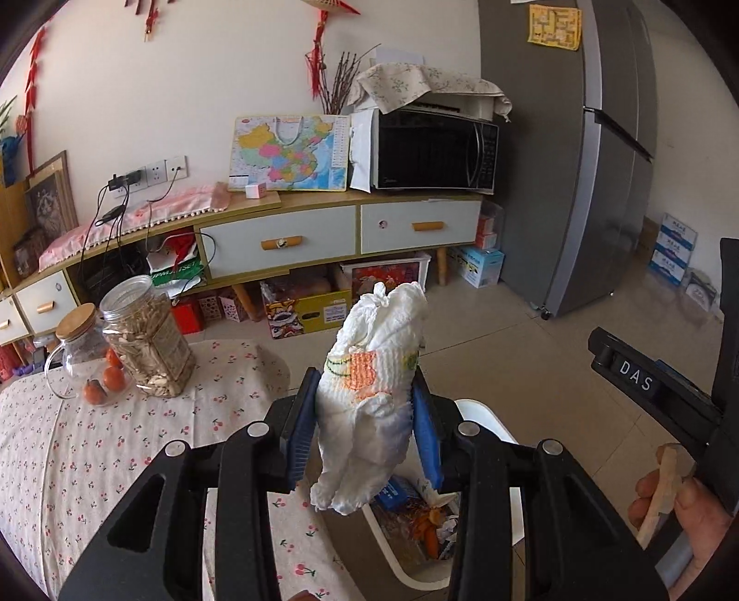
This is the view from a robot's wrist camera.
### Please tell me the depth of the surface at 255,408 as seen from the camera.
32.3 cm

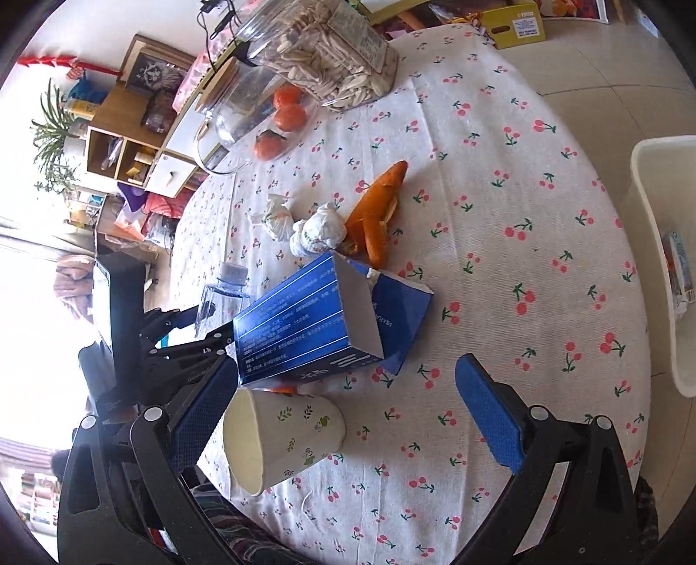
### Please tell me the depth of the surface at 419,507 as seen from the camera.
13.8 cm

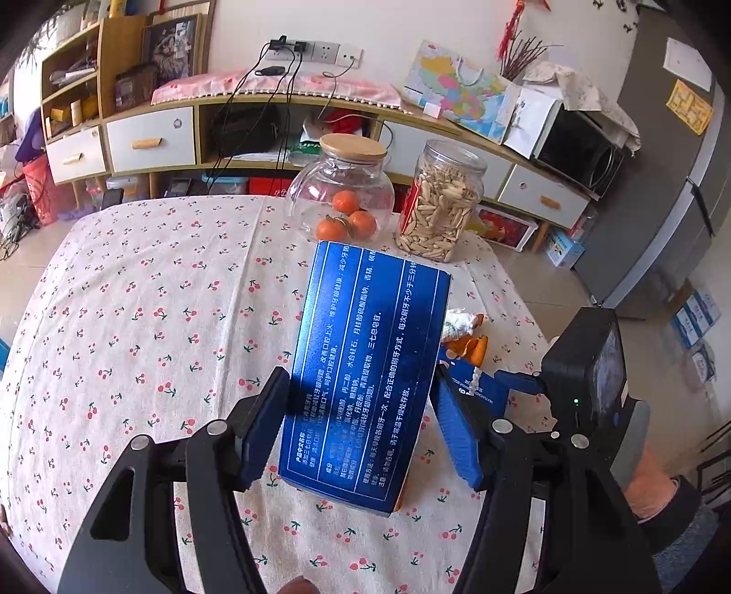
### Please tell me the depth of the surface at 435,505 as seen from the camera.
18.3 cm

